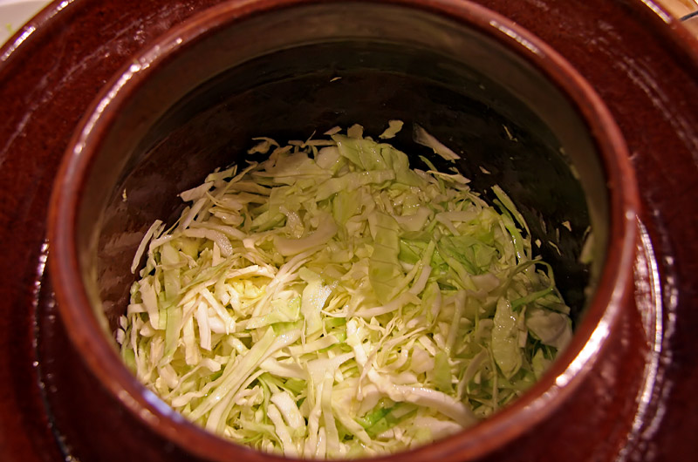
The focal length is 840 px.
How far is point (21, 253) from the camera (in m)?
0.30
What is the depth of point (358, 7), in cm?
29.9
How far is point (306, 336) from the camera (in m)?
0.35
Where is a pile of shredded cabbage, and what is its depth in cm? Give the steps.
Position in the image: (340, 302)
Endpoints: (127, 309), (560, 299)
Size in pixels = √((560 - 127)² + (309 - 299)²) = 433 px
Real size ≈ 18.5 cm
Distance = focal length × real size / size in pixels = 840 × 18.5 / 433 = 35.9 cm
